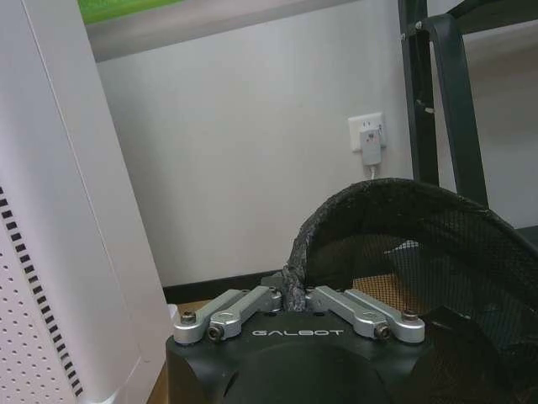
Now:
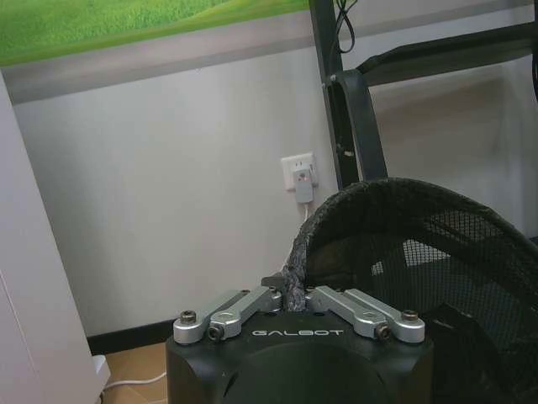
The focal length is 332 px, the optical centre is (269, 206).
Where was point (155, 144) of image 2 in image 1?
[222, 102]
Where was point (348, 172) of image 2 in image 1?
[428, 130]
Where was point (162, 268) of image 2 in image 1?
[226, 226]
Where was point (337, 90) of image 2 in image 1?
[422, 40]
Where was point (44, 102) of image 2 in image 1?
[117, 61]
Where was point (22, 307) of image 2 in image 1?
[114, 252]
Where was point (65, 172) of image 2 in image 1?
[137, 130]
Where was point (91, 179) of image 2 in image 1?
[160, 138]
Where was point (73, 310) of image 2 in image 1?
[152, 259]
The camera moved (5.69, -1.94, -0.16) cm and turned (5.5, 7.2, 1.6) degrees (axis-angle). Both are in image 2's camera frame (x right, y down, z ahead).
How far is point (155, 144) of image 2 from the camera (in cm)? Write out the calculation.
In image 1: (222, 102)
Lens distortion: small
With the camera's turn undone = (222, 102) rotated by (-5.5, -7.2, -1.6) degrees = (178, 136)
Shift in x = 178 - 155 = 23 px
Pixels from centre = 178 - 269 = -91 px
Depth = (focal length * move right - pixels from centre * move ahead) / shift = (332 * 5.69 - (-91) * (-0.16)) / 23 = (1889.08 - 14.56) / 23 = 1874.52 / 23 = 81.5 cm
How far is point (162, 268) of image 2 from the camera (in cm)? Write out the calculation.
In image 1: (226, 226)
Lens distortion: small
With the camera's turn undone = (226, 226) rotated by (-5.5, -7.2, -1.6) degrees = (183, 261)
Shift in x = 183 - 162 = 21 px
Pixels from centre = 183 - 269 = -86 px
Depth = (focal length * move right - pixels from centre * move ahead) / shift = (332 * 5.69 - (-86) * (-0.16)) / 21 = (1889.08 - 13.76) / 21 = 1875.32 / 21 = 89.3 cm
